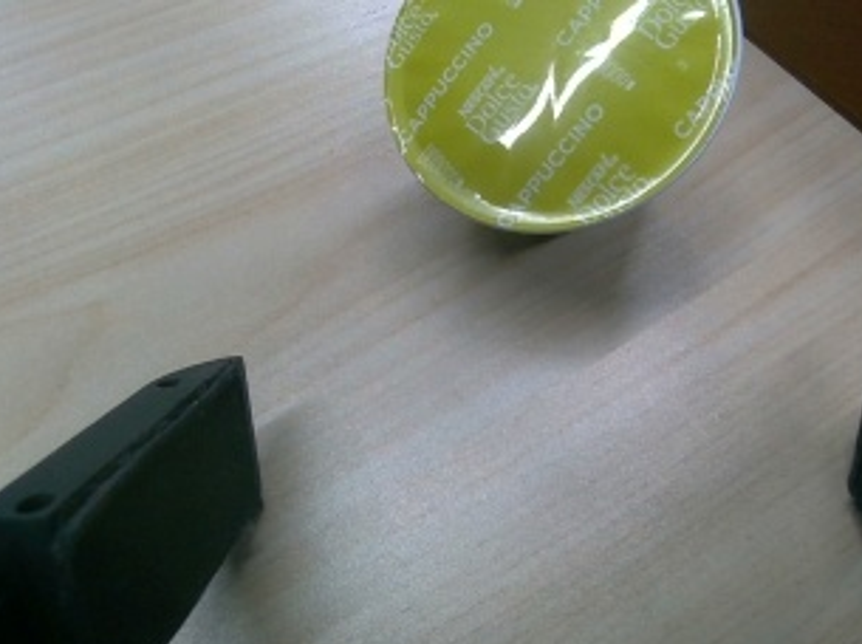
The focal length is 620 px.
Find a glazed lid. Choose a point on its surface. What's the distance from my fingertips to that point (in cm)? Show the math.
Where the fingertips would meet: at (544, 380), depth ≈ 11.4 cm
Glazed lid: at (561, 94), depth ≈ 9.2 cm
Ahead = object depth - fingertip depth = 9.2 - 11.4 = -2.2 cm
Right of the fingertips ≈ 0.1 cm
Down from the fingertips ≈ -4.4 cm
Total distance = √(ahead² + right² + down²) = √((-2.2)² + 0.1² + (-4.4)²) = 4.9 cm
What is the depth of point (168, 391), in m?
0.075
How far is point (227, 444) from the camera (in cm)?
7.9
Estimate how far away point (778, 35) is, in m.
0.138
